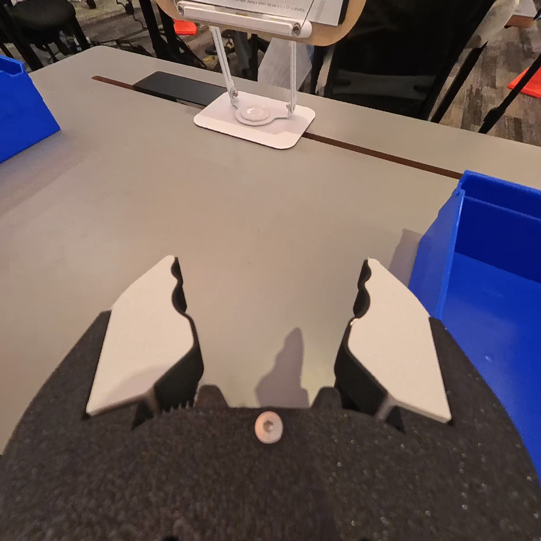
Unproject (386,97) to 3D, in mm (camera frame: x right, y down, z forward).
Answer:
(491, -734, 961)

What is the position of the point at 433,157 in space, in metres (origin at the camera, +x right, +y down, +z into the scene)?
(0.305, -0.213, 0.425)

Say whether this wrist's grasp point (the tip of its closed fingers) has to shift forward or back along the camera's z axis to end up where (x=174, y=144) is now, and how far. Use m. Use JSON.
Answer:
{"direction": "forward", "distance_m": 0.290}

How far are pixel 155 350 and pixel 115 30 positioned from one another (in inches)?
183.55

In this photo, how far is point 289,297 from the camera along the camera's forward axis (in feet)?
0.913

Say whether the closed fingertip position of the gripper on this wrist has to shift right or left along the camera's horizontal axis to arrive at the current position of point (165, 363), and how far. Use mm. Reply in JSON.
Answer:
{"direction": "left", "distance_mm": 30}

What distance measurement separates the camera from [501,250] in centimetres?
28.4

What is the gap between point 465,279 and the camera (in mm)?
291

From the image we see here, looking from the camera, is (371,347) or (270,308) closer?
(371,347)

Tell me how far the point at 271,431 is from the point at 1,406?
1.053ft

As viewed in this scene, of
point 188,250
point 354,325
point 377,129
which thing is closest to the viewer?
point 354,325

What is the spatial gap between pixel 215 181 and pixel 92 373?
371 mm

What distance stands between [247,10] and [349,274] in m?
0.399

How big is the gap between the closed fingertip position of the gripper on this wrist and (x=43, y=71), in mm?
890

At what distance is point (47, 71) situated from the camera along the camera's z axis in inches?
22.98

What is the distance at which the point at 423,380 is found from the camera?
0.063 metres

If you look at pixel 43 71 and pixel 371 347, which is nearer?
pixel 371 347

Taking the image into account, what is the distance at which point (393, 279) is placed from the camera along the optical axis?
10.4 centimetres

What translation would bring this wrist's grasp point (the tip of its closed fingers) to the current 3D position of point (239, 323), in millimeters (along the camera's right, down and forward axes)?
(-36, 71, 118)

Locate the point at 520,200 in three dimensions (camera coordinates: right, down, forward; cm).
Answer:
(26.4, -7.4, 24.0)

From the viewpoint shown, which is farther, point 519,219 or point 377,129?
point 377,129

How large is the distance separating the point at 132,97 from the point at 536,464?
0.855m

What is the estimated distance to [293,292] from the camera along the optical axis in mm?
282

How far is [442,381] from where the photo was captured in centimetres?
6.3

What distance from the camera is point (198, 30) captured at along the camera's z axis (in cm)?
299.6

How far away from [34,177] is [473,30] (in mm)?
1276

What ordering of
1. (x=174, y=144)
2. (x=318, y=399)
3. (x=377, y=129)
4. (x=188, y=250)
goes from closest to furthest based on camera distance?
(x=318, y=399)
(x=188, y=250)
(x=174, y=144)
(x=377, y=129)
